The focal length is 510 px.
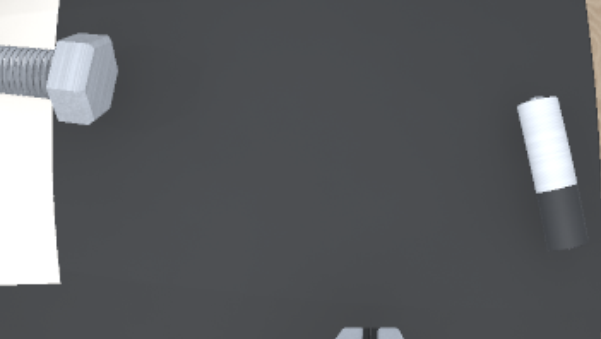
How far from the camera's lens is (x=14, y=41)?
167 millimetres

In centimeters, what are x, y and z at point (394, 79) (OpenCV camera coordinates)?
(3.1, -3.0, 16.5)

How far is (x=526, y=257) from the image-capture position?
0.158m

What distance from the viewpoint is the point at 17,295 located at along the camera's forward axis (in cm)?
15.7

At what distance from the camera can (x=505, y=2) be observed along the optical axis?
16.8 centimetres

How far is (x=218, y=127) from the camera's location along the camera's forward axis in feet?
0.535

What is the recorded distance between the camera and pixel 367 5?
0.551ft

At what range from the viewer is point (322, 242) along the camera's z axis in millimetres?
159

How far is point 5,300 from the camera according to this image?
6.16 inches

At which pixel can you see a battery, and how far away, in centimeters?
(553, 173), 14.8 centimeters
